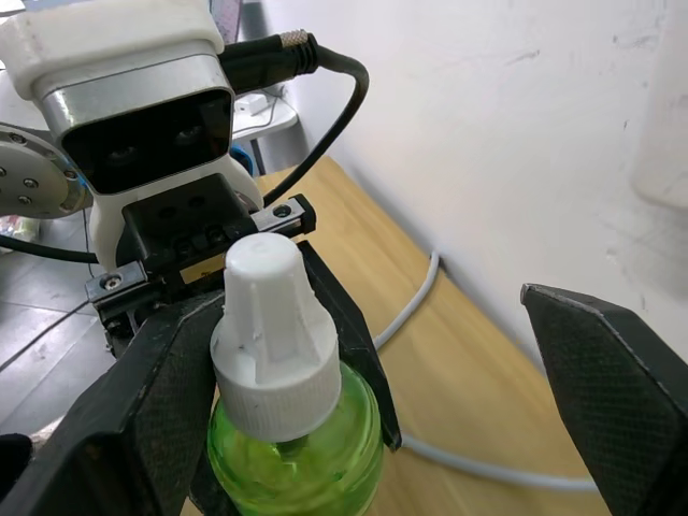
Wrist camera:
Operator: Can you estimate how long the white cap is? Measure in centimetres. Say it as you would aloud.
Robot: four centimetres
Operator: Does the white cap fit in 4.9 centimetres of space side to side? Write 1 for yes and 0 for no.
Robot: 1
